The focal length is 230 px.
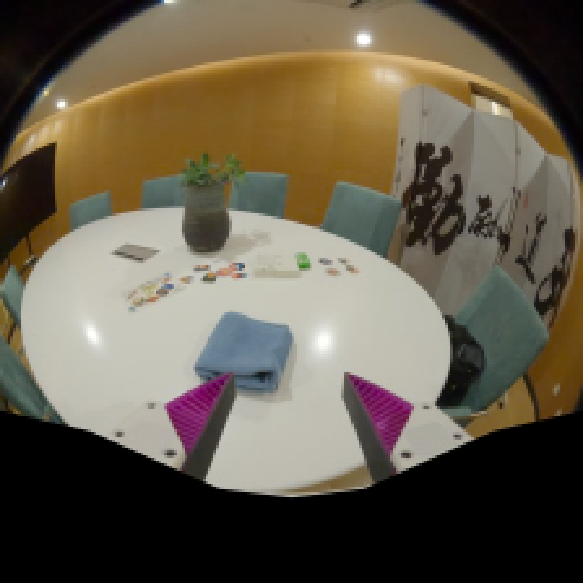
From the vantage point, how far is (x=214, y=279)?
72.0cm

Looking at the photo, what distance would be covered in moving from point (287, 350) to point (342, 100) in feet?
9.176

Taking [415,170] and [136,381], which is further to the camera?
[415,170]

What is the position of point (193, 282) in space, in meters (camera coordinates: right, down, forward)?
(-0.321, -0.027, 0.701)

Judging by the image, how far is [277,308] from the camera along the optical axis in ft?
2.061

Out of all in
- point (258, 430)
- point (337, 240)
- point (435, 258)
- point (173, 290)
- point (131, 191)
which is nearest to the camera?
point (258, 430)

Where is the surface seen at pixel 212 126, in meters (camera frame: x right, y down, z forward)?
(-1.028, -2.120, 2.220)

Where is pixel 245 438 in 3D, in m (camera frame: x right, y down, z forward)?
(-0.079, 0.256, 0.328)

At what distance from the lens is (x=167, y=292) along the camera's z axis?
64.1 centimetres

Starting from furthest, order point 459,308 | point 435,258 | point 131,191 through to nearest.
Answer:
point 131,191, point 435,258, point 459,308

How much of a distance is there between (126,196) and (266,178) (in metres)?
2.246

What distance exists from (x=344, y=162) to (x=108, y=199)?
2566mm

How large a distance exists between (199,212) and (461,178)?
158.8 centimetres

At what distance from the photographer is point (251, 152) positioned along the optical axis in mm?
2553

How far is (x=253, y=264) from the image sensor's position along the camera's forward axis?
822mm

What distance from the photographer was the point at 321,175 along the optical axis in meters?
2.546

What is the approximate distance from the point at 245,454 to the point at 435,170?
164.4cm

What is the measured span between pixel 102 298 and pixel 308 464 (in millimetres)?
783

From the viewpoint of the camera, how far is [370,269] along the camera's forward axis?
2.830 feet

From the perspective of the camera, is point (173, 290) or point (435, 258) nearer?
point (173, 290)

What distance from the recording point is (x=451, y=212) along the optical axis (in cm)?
122.1

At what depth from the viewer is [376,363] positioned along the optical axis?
489 mm

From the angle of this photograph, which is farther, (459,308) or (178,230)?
(459,308)
